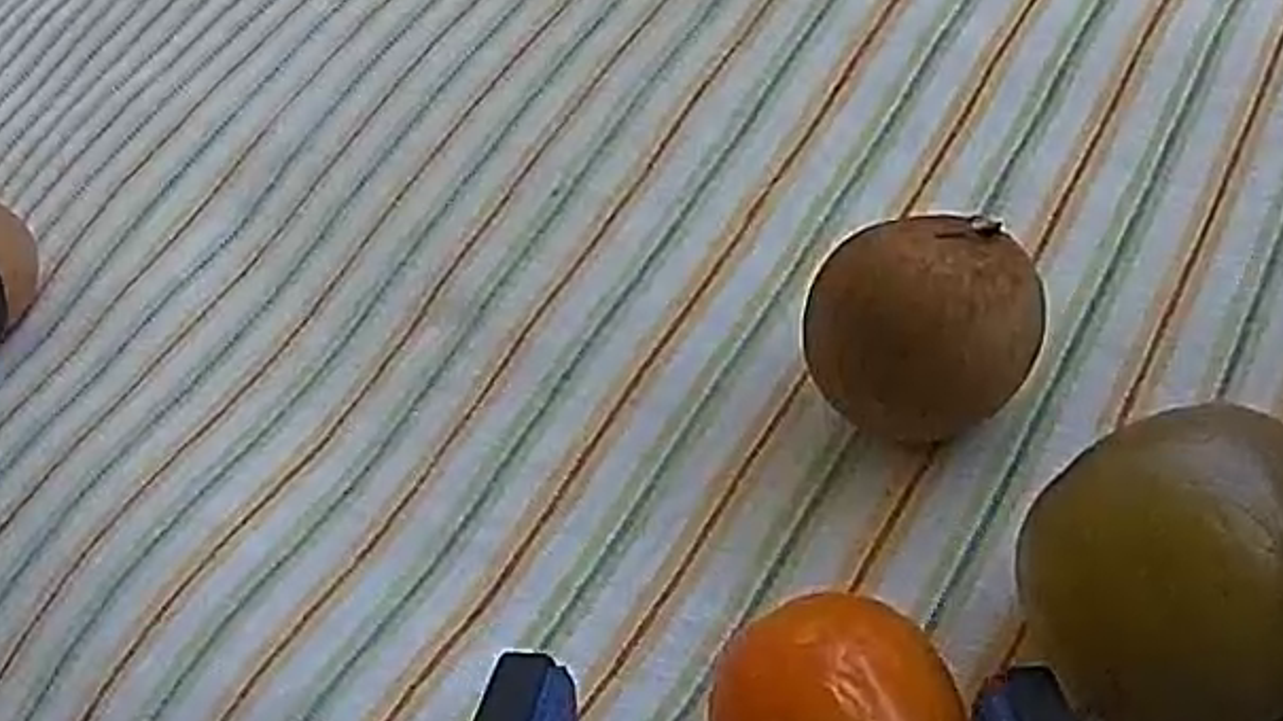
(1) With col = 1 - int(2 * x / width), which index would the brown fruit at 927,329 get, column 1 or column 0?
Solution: column 0
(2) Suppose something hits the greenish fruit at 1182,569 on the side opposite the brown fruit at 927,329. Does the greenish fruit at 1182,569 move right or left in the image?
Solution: left
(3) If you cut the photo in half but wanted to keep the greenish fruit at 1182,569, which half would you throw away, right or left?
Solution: left
